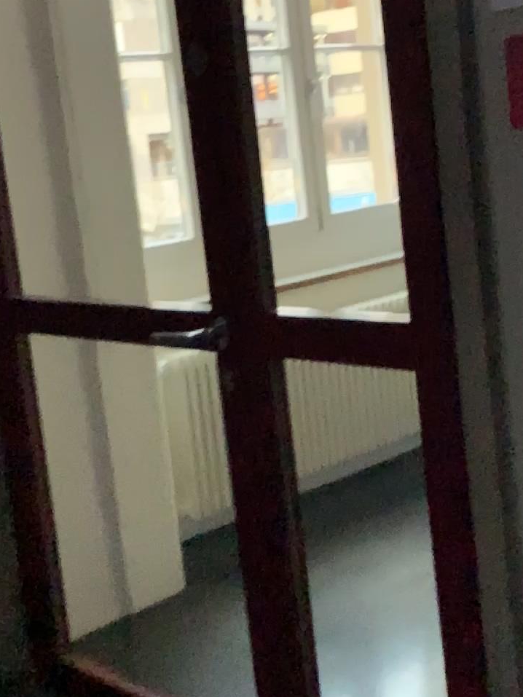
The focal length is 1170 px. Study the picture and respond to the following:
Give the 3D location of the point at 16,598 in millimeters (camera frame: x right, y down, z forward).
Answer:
(-687, 700, 3343)

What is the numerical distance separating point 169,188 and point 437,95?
2.86m

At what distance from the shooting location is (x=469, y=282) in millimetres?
1806

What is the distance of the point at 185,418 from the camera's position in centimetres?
404

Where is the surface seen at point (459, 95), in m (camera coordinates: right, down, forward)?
(0.30, -0.39, 1.77)

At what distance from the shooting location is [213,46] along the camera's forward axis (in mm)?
2269

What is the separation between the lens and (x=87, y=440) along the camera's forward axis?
3604 millimetres

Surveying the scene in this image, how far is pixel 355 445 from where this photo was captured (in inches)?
185

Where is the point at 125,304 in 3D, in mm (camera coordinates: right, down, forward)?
(-431, -143, 3718)

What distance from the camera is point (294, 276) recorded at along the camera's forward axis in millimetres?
4641

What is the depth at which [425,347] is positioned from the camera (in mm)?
1937

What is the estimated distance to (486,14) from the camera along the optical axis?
1.71m

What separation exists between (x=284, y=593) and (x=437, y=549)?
1.65ft

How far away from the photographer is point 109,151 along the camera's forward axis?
360cm
